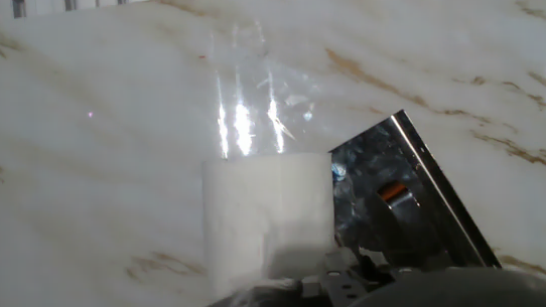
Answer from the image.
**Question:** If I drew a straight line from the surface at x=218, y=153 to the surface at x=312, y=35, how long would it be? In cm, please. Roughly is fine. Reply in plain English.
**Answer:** Looks like 13 cm.

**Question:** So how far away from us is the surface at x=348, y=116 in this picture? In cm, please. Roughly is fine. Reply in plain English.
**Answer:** The depth is 38 cm.

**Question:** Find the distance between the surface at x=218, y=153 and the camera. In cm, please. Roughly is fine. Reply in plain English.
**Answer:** Roughly 38 cm from the viewpoint.

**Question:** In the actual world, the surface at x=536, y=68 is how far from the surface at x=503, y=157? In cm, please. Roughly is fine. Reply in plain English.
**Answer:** ~8 cm

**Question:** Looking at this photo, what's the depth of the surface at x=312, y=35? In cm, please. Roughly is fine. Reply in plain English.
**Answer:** Approximately 39 cm.

